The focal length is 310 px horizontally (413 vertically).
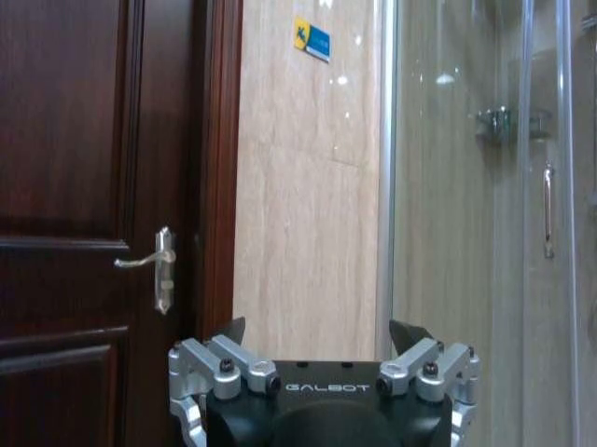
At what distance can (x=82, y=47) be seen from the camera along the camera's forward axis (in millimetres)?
595

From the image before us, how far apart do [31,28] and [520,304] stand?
105.7cm

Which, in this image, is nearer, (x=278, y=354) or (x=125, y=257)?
(x=125, y=257)

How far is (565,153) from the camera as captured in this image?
0.652m

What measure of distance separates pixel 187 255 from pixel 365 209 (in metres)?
0.516

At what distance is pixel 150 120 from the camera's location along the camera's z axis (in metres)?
0.664

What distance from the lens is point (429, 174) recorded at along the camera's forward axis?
89.2cm

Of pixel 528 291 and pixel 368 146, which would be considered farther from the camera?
pixel 368 146

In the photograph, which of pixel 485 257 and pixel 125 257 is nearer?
pixel 125 257

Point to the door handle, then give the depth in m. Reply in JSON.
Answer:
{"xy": [157, 266], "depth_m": 0.660}

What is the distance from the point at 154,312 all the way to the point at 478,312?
766 millimetres

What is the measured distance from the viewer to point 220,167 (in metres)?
0.644

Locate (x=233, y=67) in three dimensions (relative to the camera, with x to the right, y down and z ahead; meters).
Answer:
(-0.156, -0.262, 0.662)

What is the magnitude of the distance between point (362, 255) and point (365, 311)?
127 millimetres

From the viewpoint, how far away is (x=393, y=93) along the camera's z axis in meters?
0.977

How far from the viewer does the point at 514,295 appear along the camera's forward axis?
67.5 cm

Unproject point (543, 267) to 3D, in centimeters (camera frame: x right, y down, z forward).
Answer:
(51.0, 6.6, 64.9)

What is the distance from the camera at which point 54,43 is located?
571 millimetres
